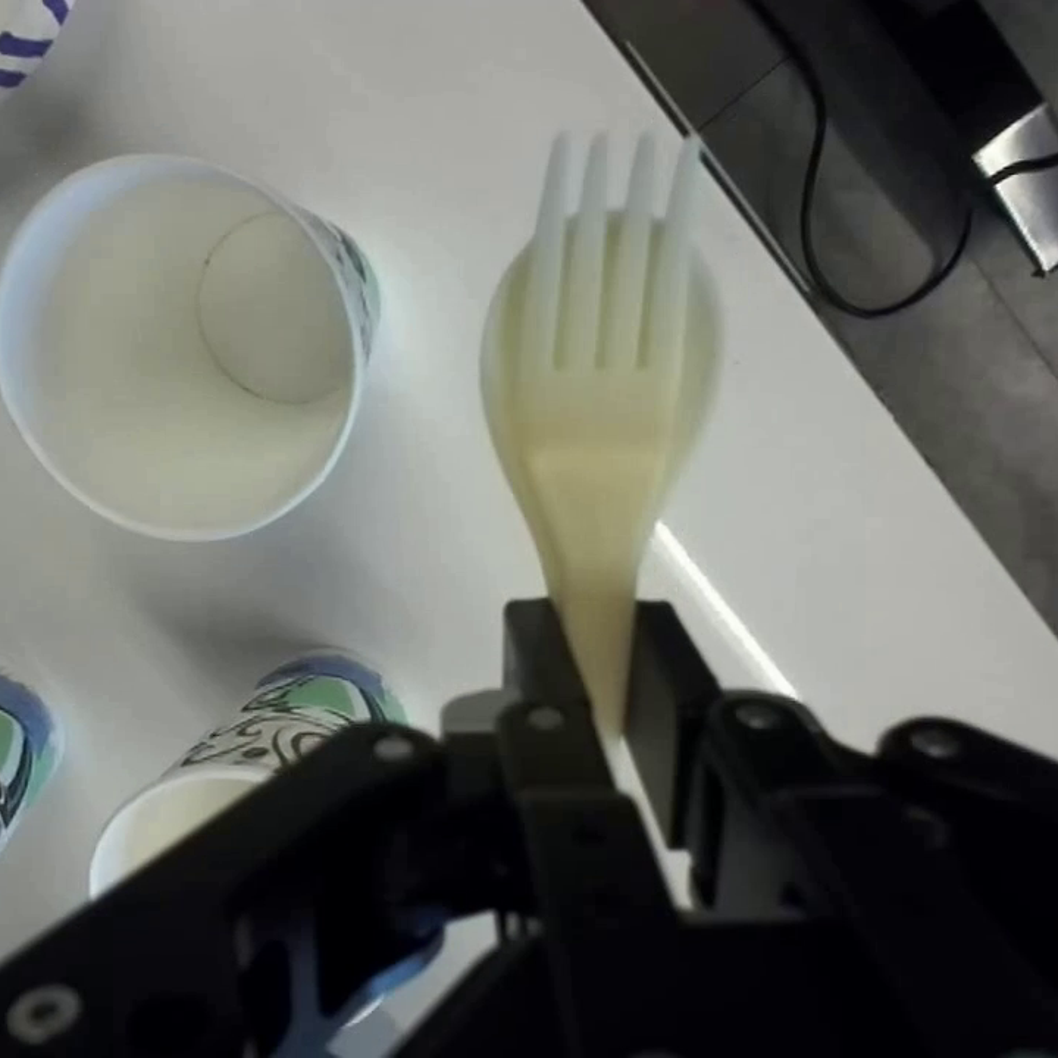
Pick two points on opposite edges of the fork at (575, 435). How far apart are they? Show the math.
Real span ≈ 3.3 cm
Endpoints: (492, 437), (695, 433)
Apparent span = sqrt((695 - 492)^2 + (437 - 433)^2) = 203 px
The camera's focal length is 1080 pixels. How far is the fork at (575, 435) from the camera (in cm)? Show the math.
Depth = focal length * real span / apparent span = 1080 * 3.3 / 203 = 17.6 cm
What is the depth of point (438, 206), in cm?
33.6
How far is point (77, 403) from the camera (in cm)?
27.4
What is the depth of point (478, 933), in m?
0.414
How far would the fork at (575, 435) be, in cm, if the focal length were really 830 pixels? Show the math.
Depth = focal length * real span / apparent span = 830 * 3.3 / 203 = 13.5 cm
